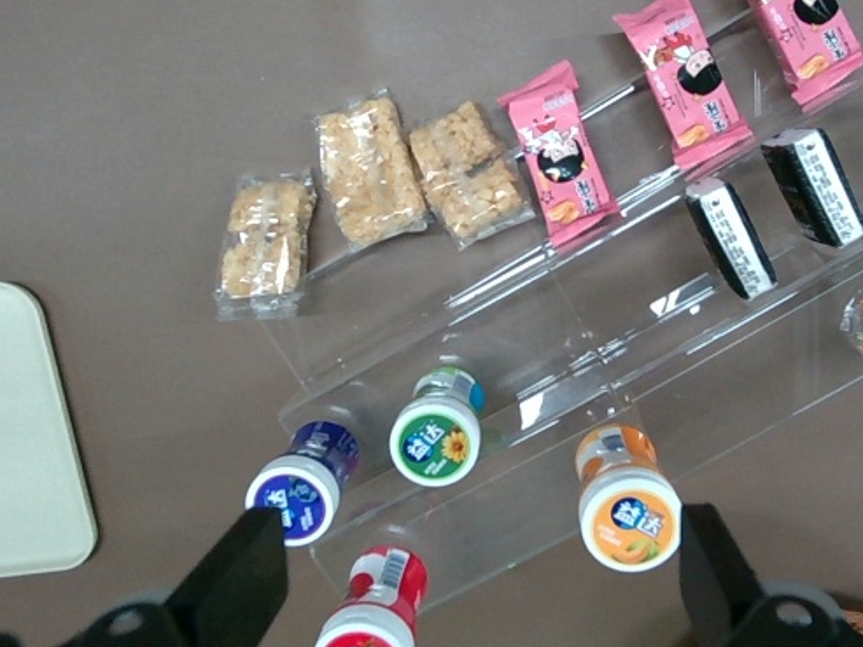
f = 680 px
If you reflected this image in a mirror held along its side edge, would the reflection show the green gum at [435, 441] to the left or right of the blue-lidded bottle at [301, 486]?
a: right b: left

b

If this photo were rotated 180 degrees, would the green gum at [435, 441] end up to the left or right of the blue-lidded bottle at [301, 486]?
a: right b: left

b

